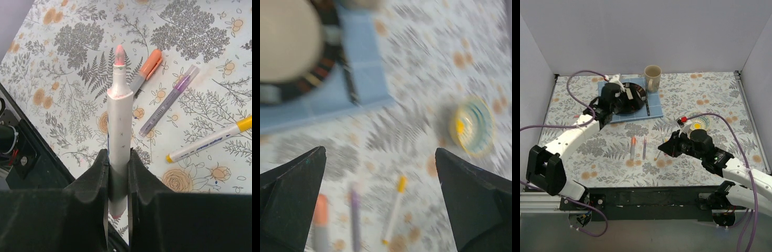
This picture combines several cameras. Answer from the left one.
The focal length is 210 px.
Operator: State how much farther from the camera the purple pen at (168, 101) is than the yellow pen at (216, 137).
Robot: The range offset of the purple pen at (168, 101) beyond the yellow pen at (216, 137) is 42 millimeters.
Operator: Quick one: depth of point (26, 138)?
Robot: The distance between the lens and point (26, 138) is 446 millimeters.
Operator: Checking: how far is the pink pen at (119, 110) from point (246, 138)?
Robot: Taking depth into account, the pink pen at (119, 110) and point (246, 138) are 199 millimeters apart.
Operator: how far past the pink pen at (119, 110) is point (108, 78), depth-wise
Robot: The front-to-back separation from the pink pen at (119, 110) back to point (108, 78) is 270 millimeters.
